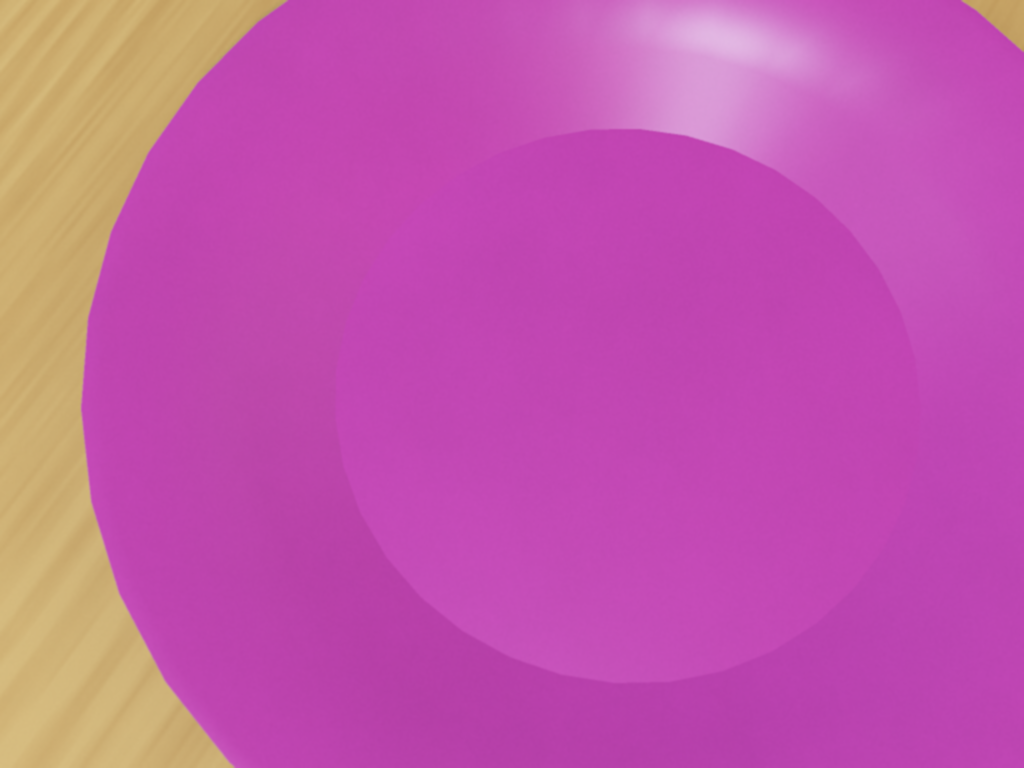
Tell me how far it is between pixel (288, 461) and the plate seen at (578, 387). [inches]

approximately 2.0 in

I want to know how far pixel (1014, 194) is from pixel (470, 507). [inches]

approximately 4.3 in

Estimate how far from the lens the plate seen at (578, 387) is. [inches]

approximately 10.2 in

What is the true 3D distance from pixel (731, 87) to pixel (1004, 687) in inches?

approximately 4.6 in

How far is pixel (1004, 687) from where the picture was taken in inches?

approximately 9.0 in

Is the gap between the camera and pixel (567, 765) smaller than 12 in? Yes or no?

yes

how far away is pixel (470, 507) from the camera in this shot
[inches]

approximately 9.9 in

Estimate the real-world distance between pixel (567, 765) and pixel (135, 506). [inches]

approximately 3.1 in

